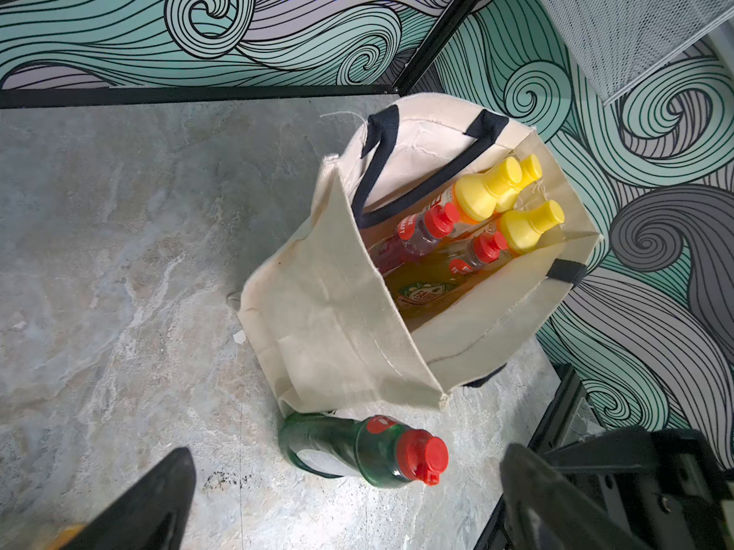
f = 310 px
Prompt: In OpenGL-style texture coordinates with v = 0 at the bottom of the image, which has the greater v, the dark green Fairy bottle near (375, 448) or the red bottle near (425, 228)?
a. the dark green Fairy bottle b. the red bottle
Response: b

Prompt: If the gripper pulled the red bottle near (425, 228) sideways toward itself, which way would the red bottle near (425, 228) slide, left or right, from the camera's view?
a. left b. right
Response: a

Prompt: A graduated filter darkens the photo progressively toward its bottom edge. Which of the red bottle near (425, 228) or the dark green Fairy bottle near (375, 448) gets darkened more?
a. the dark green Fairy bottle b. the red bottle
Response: a

